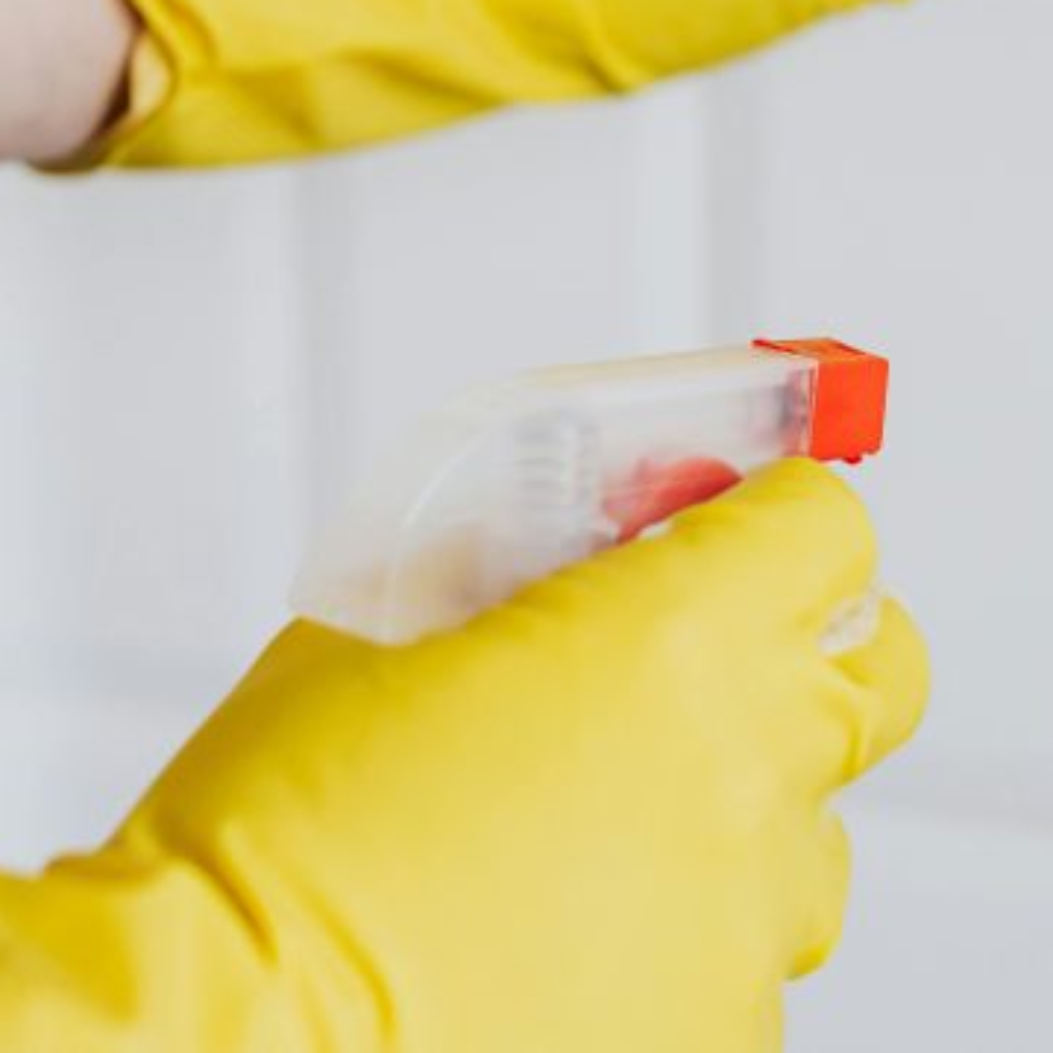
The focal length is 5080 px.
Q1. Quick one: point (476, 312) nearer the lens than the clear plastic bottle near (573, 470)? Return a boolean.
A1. false

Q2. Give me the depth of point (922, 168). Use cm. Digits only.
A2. 109.1

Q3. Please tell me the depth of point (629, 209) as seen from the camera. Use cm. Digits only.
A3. 111.7

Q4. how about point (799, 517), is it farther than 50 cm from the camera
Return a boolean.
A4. true

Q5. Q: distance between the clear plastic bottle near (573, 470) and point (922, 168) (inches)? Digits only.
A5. 9.3

